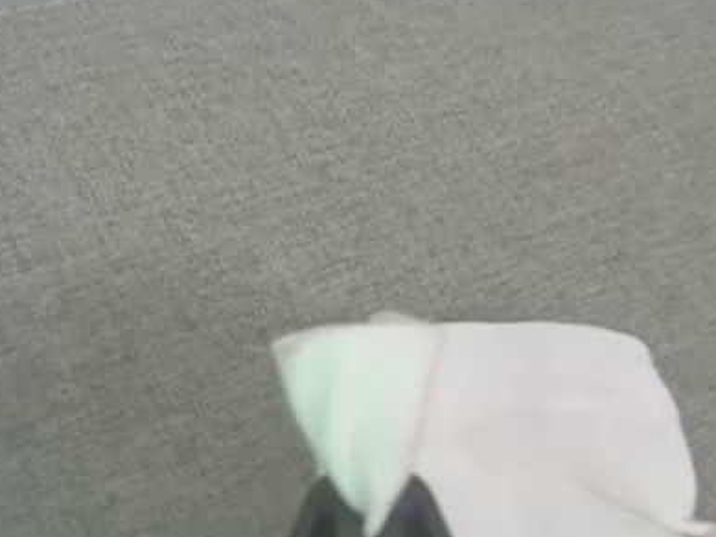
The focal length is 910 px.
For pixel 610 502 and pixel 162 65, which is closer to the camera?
pixel 610 502

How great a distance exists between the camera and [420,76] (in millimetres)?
227

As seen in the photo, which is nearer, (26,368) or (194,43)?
(26,368)

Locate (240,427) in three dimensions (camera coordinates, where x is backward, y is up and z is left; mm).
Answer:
(-176, -31, 23)

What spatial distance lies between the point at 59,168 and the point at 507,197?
10.2cm

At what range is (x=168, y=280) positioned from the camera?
18.8 cm

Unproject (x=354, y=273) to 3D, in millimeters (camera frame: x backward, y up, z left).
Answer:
(-199, -1, 1)

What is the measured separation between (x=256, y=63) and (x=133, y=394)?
85 millimetres

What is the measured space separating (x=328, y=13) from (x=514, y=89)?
0.050 meters

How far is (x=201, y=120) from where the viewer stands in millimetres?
207

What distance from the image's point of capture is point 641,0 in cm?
25.4

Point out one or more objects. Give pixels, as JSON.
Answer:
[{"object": "white sleeve", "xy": [532, 447]}]

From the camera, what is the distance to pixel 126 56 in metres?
0.209

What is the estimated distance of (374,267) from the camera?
7.91 inches

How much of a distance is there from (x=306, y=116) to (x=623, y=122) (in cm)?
8.4

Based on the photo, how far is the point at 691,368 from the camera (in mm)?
209

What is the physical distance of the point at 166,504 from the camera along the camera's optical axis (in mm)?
166
